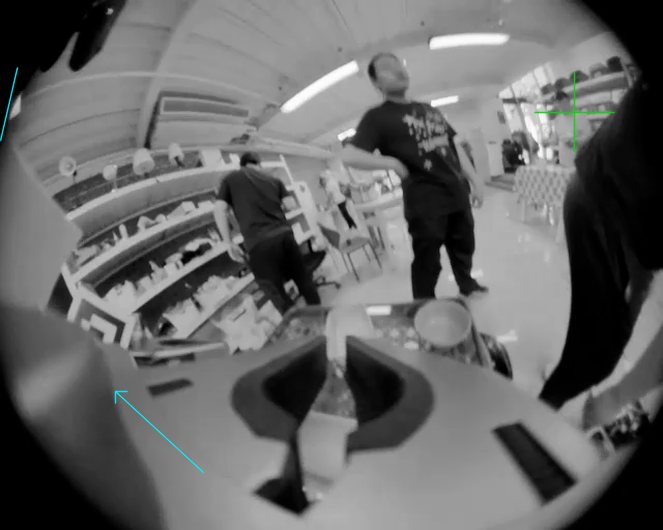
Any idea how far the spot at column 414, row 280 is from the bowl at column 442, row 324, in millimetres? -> 607 mm
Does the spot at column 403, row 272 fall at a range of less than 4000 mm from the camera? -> yes
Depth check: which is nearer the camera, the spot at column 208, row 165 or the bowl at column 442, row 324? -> the bowl at column 442, row 324
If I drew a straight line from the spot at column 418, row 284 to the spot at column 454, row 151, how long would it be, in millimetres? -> 736 mm
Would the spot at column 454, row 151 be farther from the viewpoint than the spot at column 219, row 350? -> yes
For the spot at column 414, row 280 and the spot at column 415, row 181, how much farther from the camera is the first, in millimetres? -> 245 mm
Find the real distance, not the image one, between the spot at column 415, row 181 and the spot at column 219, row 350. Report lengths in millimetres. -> 842 mm
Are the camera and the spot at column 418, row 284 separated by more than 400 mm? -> yes
